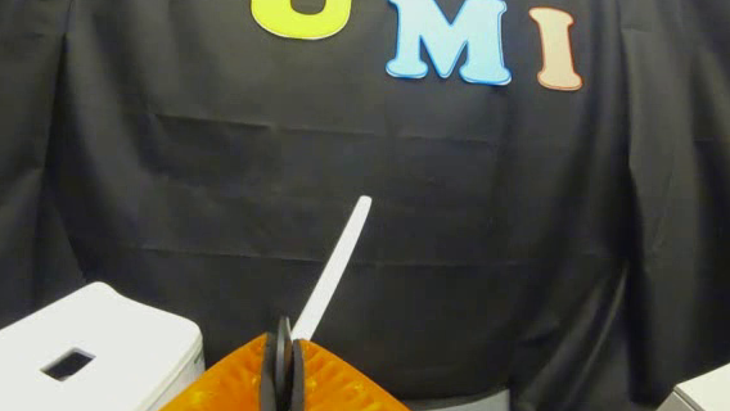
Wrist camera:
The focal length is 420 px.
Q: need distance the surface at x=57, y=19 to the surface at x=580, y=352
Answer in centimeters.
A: 183.7cm
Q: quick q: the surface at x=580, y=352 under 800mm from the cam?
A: No
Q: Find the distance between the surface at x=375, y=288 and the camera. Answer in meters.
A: Looks like 1.109m.
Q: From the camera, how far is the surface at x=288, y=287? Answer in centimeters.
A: It's roughly 107.1cm from the lens.
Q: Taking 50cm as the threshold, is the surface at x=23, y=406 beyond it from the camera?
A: No
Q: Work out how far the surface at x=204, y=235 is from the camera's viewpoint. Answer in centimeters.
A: Somewhere near 102.2cm.
